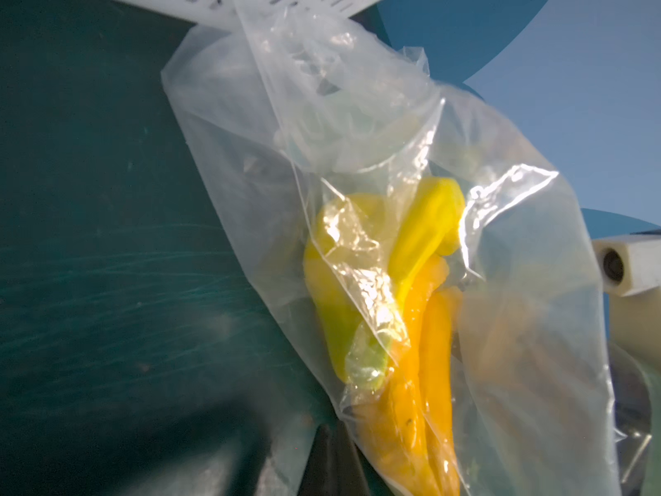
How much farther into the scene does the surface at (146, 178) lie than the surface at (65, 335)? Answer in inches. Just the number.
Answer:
0.9
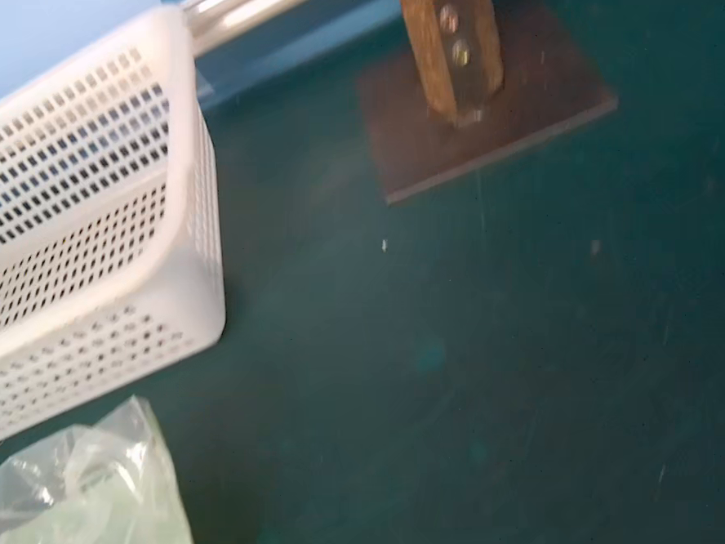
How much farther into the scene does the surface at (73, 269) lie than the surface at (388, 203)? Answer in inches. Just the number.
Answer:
3.3
